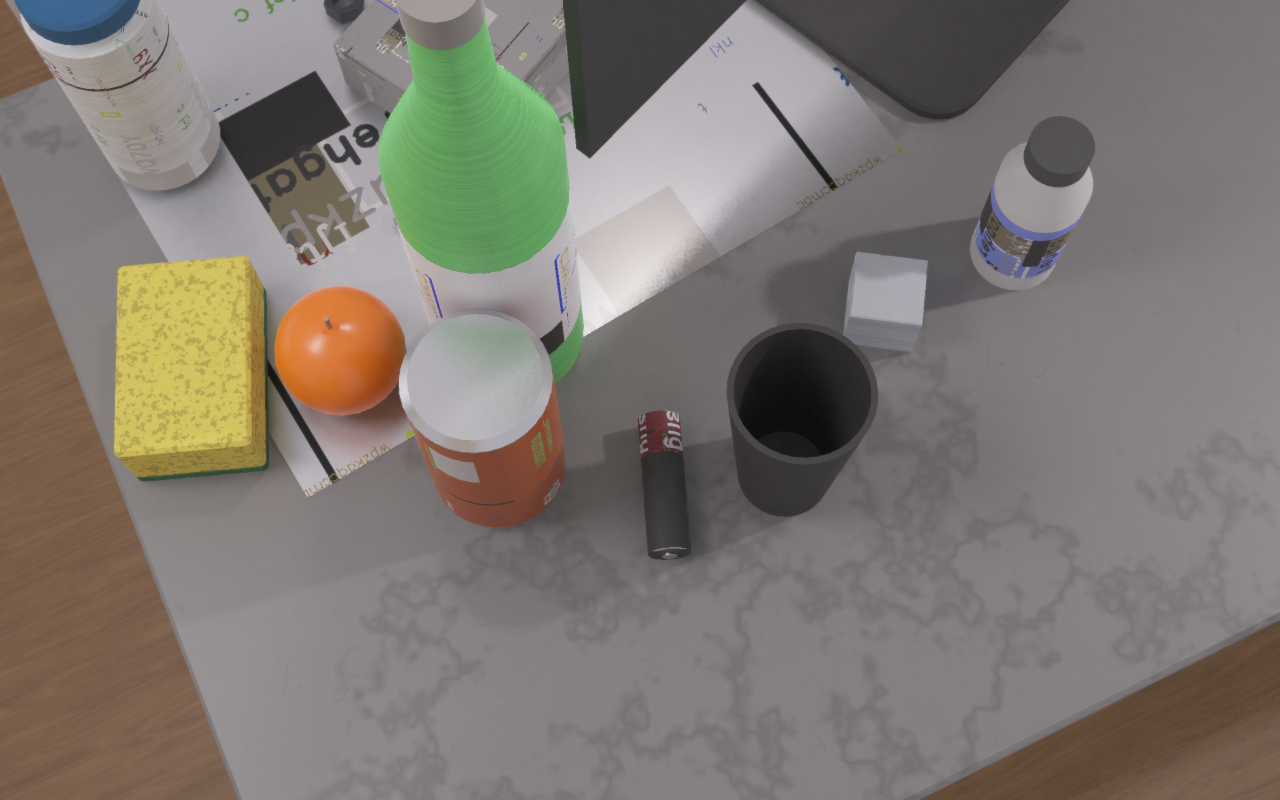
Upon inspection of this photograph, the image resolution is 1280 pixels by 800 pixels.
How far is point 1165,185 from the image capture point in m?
0.873

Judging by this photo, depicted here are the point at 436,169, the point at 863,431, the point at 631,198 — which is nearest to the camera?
the point at 436,169

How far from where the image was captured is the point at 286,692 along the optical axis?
2.570 ft

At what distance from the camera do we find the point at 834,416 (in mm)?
779

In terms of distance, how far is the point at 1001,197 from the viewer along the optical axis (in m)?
0.789

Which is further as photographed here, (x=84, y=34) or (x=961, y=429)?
(x=961, y=429)

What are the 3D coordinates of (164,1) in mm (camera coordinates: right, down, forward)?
(-263, -221, 918)

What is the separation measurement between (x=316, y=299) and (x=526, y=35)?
7.21 inches

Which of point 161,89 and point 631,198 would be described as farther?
point 631,198

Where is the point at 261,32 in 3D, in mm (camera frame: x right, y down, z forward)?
(-208, -202, 911)

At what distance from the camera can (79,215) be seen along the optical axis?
2.864 ft

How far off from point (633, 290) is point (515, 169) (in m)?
0.216

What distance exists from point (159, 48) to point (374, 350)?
17.3 cm

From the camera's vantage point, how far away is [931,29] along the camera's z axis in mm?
896

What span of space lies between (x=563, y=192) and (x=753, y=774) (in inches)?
11.22

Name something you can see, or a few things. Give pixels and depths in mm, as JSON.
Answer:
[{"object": "can", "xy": [485, 416], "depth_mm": 701}, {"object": "bottle", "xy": [481, 182], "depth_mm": 641}]

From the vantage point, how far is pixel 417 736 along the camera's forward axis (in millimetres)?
775

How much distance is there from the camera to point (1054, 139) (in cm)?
75.8
